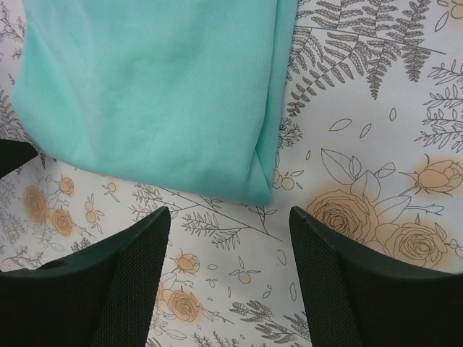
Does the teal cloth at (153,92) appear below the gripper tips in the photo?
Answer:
No.
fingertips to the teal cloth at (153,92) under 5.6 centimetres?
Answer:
No.
